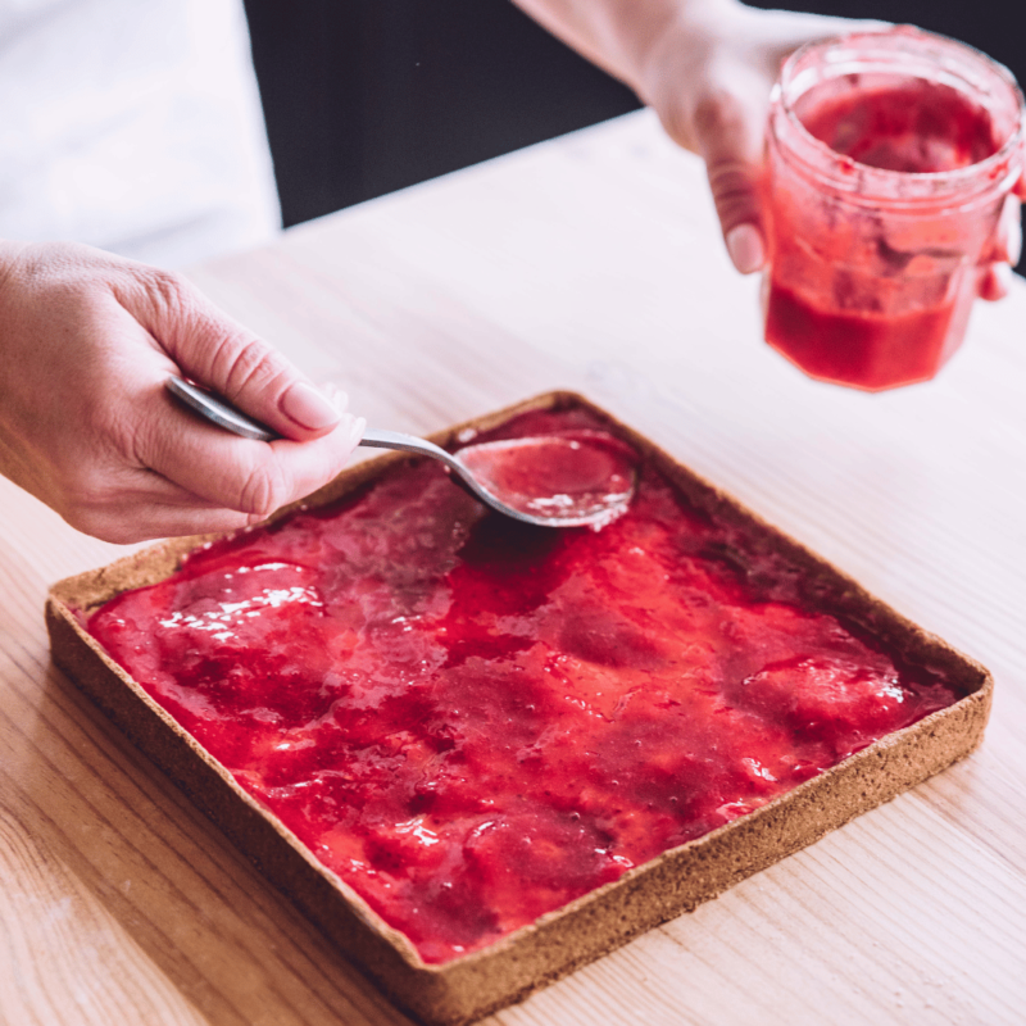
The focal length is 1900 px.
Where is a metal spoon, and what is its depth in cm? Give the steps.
Pixel: (412, 445)
Opposite edges: (169, 391), (616, 514)
Size in the image = √((616 − 169)² + (514 − 391)²) = 464 px
True size ≈ 11.5 cm
Depth = focal length × true size / size in the image = 1900 × 11.5 / 464 = 47.1 cm
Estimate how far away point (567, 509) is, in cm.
50.8
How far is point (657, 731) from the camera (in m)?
0.443
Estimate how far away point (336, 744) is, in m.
0.438
